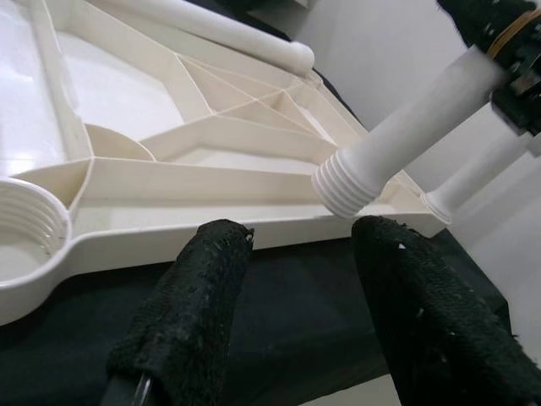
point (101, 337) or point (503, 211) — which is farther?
point (503, 211)

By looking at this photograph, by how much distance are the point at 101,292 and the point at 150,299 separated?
111 millimetres

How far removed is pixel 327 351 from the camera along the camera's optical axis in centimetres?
23.2

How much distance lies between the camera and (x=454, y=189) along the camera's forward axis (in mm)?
477

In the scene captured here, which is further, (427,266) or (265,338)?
(265,338)

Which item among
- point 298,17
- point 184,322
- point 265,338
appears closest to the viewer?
point 184,322

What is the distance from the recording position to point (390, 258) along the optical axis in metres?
0.074

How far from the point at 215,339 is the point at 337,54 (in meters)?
0.860

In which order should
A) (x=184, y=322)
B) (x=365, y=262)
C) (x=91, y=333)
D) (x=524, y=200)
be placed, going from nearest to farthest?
(x=184, y=322)
(x=365, y=262)
(x=91, y=333)
(x=524, y=200)

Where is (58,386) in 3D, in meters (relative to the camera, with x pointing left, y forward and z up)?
(0.081, 0.129, -0.069)

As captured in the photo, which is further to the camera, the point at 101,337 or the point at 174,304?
the point at 101,337

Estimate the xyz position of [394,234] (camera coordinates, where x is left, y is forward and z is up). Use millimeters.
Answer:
(-28, 80, -8)

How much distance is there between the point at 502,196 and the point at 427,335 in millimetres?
600

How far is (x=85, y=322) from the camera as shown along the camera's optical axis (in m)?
0.146

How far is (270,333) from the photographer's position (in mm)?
206

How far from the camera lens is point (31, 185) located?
143 millimetres

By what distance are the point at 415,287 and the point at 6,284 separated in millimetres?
135

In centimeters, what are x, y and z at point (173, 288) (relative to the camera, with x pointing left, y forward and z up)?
(1.8, 6.3, -1.6)

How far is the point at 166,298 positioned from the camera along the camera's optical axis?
61mm

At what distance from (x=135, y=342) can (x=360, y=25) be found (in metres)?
0.878

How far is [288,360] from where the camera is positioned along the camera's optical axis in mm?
211

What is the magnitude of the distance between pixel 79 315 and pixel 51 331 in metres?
0.011

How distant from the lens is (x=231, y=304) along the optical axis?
77mm
